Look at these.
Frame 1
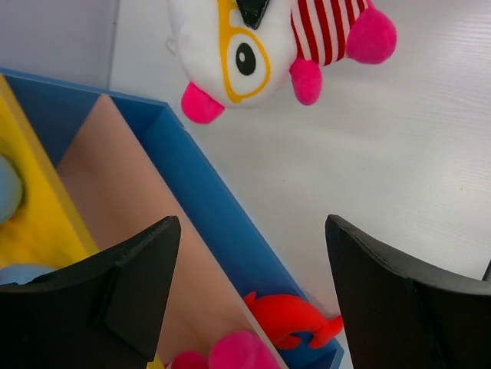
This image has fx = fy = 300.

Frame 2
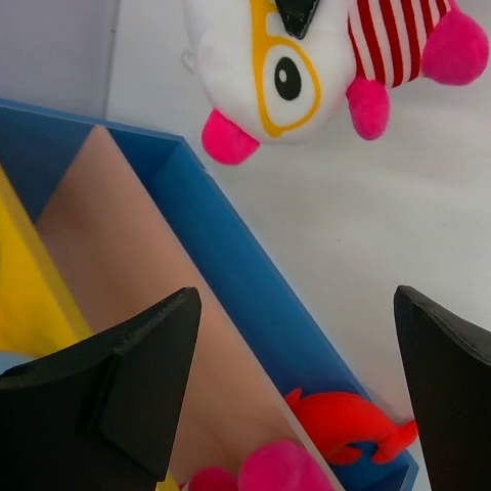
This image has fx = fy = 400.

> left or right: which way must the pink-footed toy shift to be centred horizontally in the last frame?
left
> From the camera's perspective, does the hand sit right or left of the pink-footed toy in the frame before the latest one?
left
